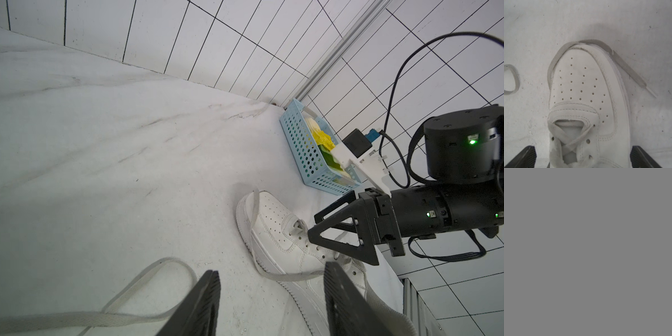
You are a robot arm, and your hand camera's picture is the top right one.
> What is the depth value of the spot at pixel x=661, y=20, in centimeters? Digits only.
14.8
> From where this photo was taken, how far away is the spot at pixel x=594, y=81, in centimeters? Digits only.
11.2
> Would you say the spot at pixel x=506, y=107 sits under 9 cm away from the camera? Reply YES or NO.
NO
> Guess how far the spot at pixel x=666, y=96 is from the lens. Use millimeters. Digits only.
148
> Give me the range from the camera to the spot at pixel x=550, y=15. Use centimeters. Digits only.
18.6
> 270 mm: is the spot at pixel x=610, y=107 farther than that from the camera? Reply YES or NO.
NO
